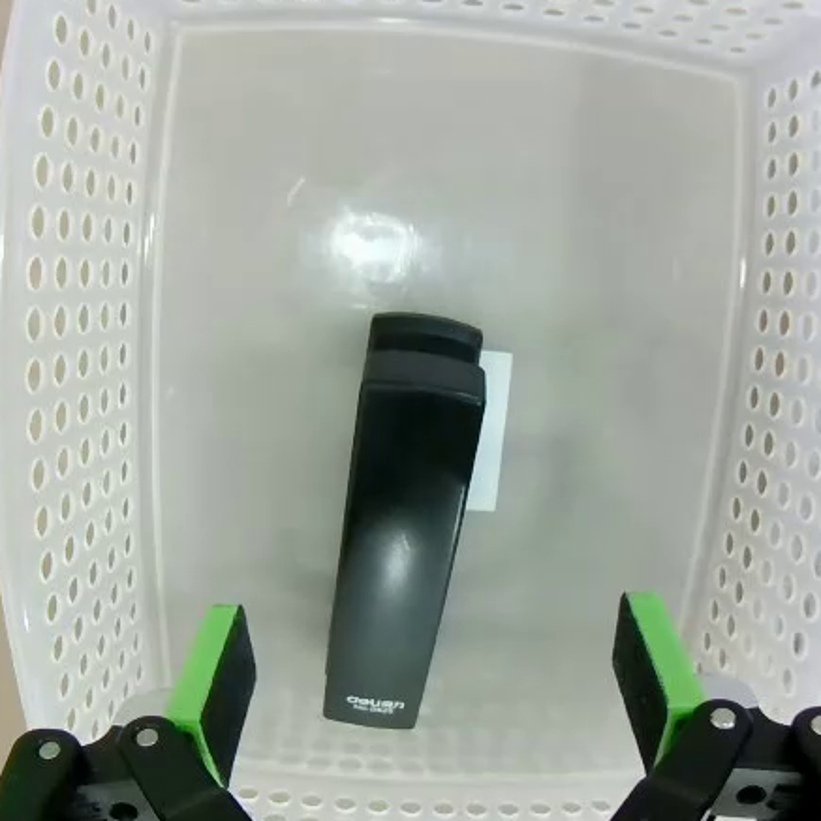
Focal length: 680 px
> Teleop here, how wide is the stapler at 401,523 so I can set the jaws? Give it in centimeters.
2.8 cm.
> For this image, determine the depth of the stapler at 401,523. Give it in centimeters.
16.5 cm.
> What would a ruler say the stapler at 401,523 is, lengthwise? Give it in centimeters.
11.9 cm.
